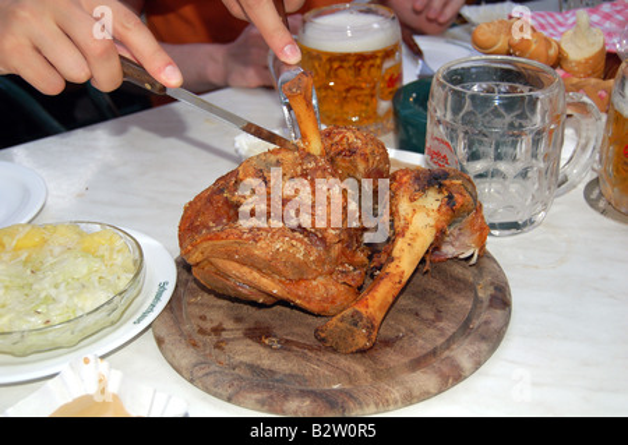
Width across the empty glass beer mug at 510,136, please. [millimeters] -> Close to 157 mm.
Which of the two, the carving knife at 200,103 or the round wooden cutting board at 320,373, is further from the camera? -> The carving knife is more distant.
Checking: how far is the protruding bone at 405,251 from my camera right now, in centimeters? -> I'd say 77.3 cm.
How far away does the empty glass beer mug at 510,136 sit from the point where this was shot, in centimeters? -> Roughly 86.0 cm from the viewpoint.
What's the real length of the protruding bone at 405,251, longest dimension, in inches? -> Best guess, 6.7 in.
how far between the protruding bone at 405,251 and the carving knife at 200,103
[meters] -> Estimated: 0.231 m.
